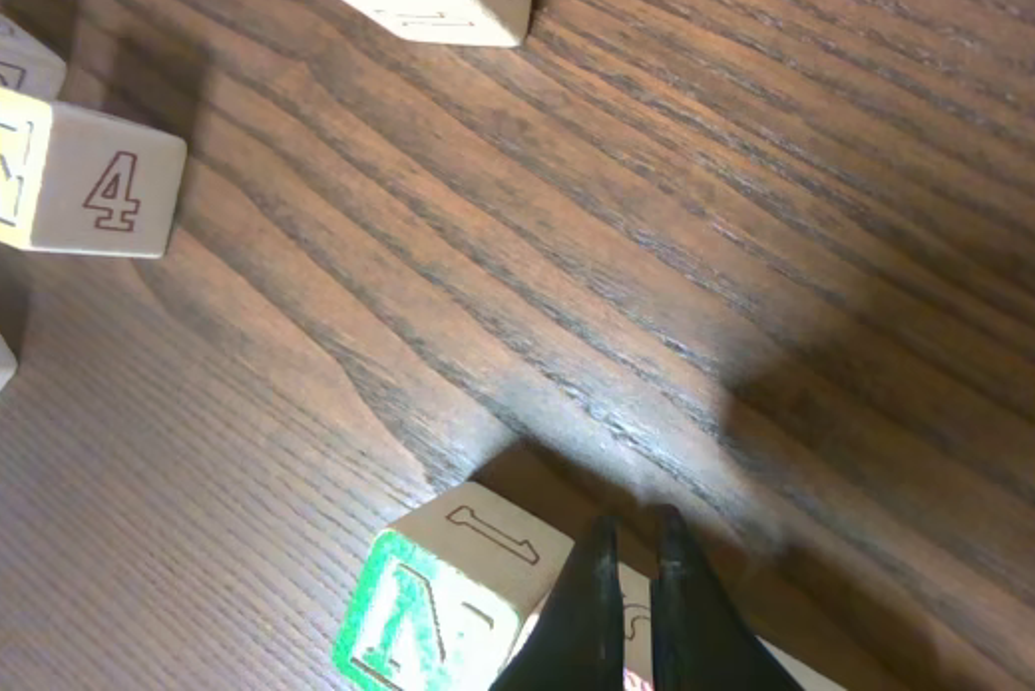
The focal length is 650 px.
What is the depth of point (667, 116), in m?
0.125
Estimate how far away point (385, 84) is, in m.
0.141
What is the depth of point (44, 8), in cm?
16.6
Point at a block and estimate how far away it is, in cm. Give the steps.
Location: (86, 166)
Opposite edges: (59, 252), (88, 109)
Apparent span = √((88 − 59)² + (252 − 109)²) = 146 px
Actual span ≈ 3.1 cm
Distance = focal length × actual span ÷ apparent span = 650 × 3.1 ÷ 146 = 13.8 cm
